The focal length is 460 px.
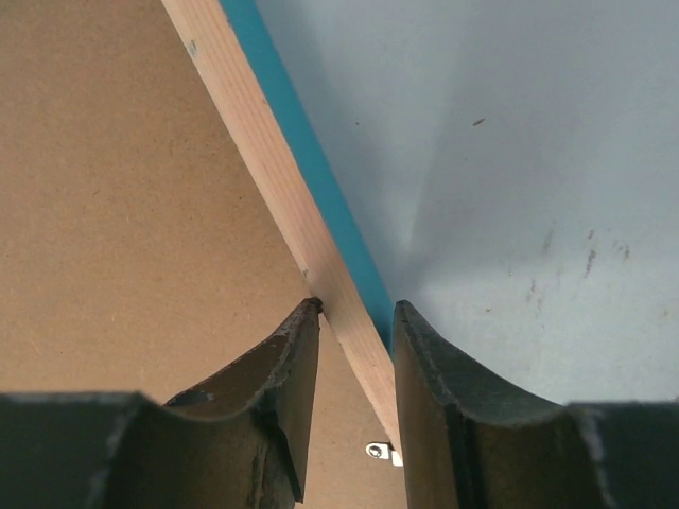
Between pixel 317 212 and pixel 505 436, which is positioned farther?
pixel 317 212

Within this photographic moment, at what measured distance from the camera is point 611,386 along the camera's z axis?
0.494 feet

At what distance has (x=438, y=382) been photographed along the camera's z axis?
0.081m

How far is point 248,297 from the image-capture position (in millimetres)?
167

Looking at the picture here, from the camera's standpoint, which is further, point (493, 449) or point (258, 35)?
point (258, 35)

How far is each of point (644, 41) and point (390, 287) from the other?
9.8cm

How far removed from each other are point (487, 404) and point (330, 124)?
9.6 cm

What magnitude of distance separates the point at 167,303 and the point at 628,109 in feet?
0.540

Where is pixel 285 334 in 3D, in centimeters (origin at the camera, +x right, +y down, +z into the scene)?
(-1.3, 1.9, 11.0)

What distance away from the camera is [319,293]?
149 millimetres

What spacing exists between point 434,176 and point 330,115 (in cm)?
3.6

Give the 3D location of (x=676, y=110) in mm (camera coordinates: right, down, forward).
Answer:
(86, -37, 112)

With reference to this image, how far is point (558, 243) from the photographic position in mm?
134

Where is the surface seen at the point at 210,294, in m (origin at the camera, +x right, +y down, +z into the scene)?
(-0.047, 0.015, 0.171)

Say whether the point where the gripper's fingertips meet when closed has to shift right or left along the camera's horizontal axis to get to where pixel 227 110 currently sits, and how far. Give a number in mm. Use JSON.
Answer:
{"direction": "left", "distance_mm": 37}

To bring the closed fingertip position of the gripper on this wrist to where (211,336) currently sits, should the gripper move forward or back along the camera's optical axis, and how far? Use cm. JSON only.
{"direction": "forward", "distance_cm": 3.0}

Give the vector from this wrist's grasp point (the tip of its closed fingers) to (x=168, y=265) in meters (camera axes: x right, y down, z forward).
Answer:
(-0.068, -0.013, 0.021)

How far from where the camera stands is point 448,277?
0.149m

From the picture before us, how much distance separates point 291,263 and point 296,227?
0.020 m

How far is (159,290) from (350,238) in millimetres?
80

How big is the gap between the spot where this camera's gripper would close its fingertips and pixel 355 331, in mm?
9

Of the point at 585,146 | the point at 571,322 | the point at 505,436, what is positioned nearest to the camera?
the point at 505,436

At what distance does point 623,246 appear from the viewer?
0.130 metres

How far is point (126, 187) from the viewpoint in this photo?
6.29 inches

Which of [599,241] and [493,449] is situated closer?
[493,449]

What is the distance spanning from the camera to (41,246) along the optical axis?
181 mm

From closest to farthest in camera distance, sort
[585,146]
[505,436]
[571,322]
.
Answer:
[505,436] < [585,146] < [571,322]
